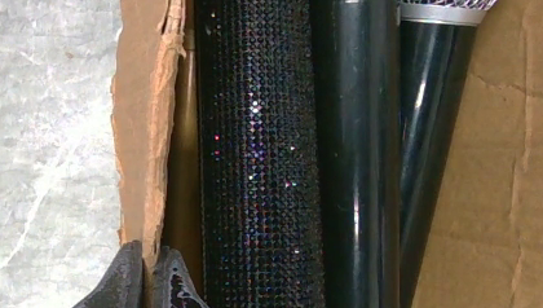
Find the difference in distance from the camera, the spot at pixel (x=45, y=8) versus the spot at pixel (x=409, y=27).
0.067m
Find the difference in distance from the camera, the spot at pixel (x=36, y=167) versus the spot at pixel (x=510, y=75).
0.047m
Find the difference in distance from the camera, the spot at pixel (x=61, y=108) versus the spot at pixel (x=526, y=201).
0.059m
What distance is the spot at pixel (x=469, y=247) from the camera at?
0.240m
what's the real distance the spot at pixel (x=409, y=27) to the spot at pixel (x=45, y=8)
0.182m
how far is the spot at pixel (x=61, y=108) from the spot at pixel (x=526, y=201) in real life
0.217m
